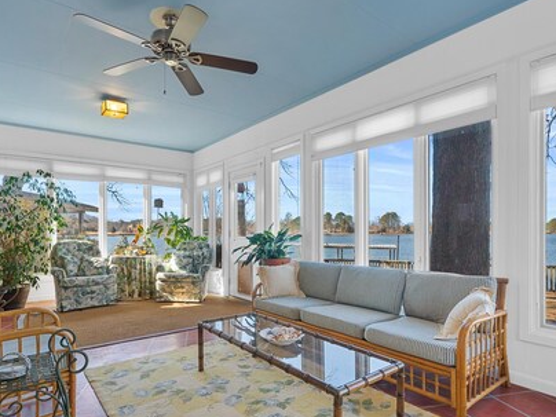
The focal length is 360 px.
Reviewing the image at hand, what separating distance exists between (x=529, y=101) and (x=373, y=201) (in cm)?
168

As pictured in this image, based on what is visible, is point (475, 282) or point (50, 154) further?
point (50, 154)

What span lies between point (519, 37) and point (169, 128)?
4662 millimetres

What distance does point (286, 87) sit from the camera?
4330 millimetres

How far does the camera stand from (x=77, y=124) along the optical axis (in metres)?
5.65

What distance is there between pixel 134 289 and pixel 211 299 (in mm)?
1325

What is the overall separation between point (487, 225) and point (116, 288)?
5040 mm

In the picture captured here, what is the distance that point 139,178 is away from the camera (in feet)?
22.7

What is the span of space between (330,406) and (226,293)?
417 cm

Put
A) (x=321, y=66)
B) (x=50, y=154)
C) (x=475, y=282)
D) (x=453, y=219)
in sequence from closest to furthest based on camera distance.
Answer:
(x=475, y=282) < (x=453, y=219) < (x=321, y=66) < (x=50, y=154)

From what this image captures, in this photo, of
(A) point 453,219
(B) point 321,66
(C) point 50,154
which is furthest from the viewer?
(C) point 50,154

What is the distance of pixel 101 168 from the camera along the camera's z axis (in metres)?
6.48

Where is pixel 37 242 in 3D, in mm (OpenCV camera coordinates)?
(-3489, 517, 5228)

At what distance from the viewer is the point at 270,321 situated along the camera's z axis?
9.55 ft

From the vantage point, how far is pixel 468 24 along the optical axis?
3.02 metres

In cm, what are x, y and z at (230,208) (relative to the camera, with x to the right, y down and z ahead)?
(-83, 2, 631)

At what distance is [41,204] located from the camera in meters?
5.55

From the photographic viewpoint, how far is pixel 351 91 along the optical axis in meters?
4.13

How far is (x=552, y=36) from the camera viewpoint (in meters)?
2.60

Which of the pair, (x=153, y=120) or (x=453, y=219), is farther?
(x=153, y=120)

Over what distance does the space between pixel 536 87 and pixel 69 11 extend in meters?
3.48

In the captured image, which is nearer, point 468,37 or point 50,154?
point 468,37

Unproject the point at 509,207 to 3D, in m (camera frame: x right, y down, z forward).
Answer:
(1.77, 0.00, 2.77)
